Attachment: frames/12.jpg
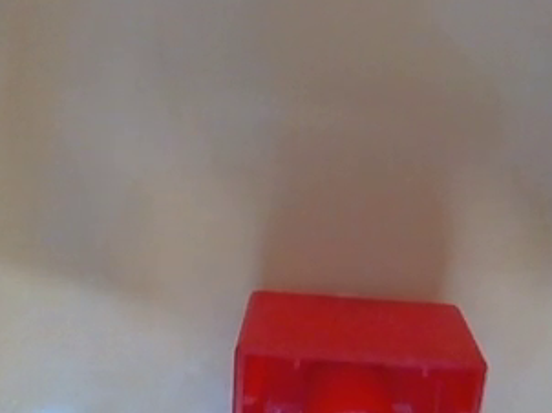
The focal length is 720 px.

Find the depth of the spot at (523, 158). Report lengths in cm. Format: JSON {"answer_cm": 10.5}
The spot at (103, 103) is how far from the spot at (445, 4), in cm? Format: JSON {"answer_cm": 5.1}
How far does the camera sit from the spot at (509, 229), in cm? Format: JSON {"answer_cm": 10.8}
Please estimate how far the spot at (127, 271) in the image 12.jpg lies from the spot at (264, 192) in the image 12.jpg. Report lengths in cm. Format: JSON {"answer_cm": 2.5}
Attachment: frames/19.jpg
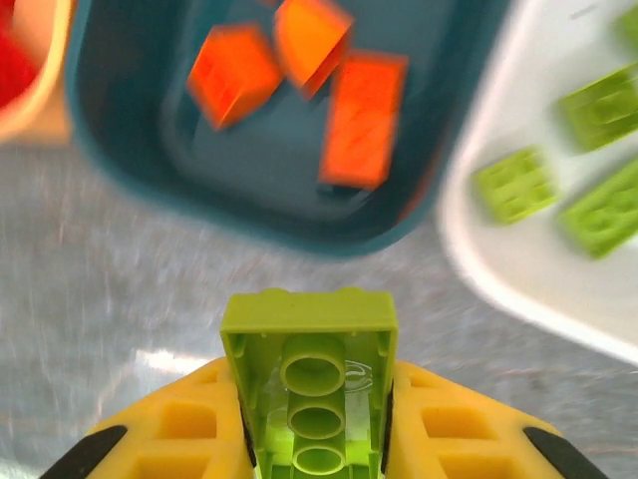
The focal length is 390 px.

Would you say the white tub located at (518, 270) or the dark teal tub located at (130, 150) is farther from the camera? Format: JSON {"answer": "white tub"}
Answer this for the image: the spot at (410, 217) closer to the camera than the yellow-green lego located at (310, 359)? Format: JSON {"answer": false}
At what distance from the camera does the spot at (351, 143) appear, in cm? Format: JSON {"answer_cm": 20.5}
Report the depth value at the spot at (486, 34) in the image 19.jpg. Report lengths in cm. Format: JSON {"answer_cm": 15.2}
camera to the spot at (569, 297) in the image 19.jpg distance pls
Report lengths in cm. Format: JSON {"answer_cm": 21.4}
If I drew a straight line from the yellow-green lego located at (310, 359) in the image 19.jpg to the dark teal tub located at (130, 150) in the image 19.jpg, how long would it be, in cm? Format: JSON {"answer_cm": 15.3}
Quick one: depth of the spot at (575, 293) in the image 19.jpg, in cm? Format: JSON {"answer_cm": 21.4}
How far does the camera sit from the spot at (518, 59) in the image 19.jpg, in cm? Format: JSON {"answer_cm": 20.8}
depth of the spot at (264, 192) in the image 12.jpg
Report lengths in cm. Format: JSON {"answer_cm": 10.9}
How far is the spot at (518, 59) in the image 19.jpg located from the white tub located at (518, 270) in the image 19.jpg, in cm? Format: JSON {"answer_cm": 11.5}
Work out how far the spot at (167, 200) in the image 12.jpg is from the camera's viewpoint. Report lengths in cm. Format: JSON {"answer_cm": 11.0}
